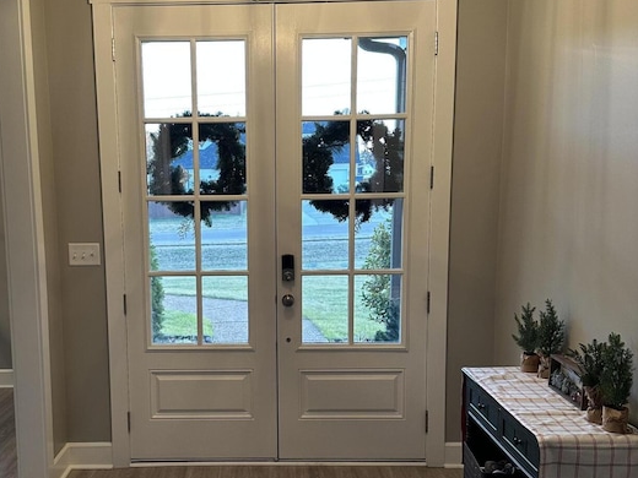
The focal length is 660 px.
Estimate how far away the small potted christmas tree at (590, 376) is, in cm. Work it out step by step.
Endpoints: (594, 338), (591, 422)
Actual size ≈ 27.4 cm
Size in the image = √((594 - 591)² + (422 - 338)²) = 84 px
Depth = focal length × actual size / size in the image = 660 × 27.4 / 84 = 215.3 cm
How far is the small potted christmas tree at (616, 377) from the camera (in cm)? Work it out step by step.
Endpoints: (619, 334), (610, 433)
Actual size ≈ 30.7 cm
Size in the image = √((619 - 610)² + (433 - 334)²) = 99 px
Depth = focal length × actual size / size in the image = 660 × 30.7 / 99 = 204.7 cm
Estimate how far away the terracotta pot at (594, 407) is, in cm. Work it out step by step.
Endpoints: (592, 387), (595, 424)
Actual size ≈ 12.1 cm
Size in the image = √((595 - 592)² + (424 - 387)²) = 37 px
Depth = focal length × actual size / size in the image = 660 × 12.1 / 37 = 215.8 cm
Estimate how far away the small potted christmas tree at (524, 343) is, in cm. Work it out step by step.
Endpoints: (526, 303), (529, 373)
Actual size ≈ 28.8 cm
Size in the image = √((529 - 526)² + (373 - 303)²) = 70 px
Depth = focal length × actual size / size in the image = 660 × 28.8 / 70 = 271.5 cm
